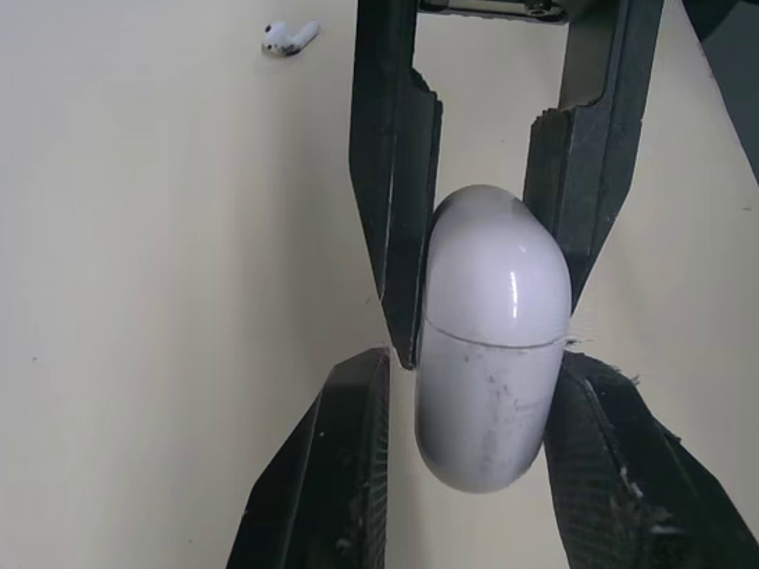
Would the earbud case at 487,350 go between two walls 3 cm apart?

yes

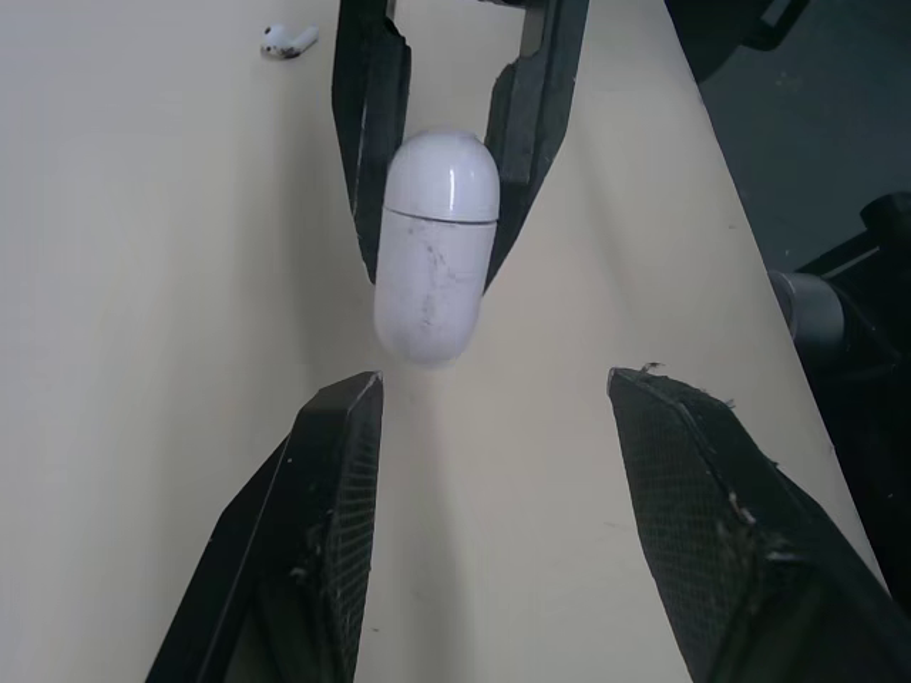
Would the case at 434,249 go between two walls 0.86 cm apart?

no

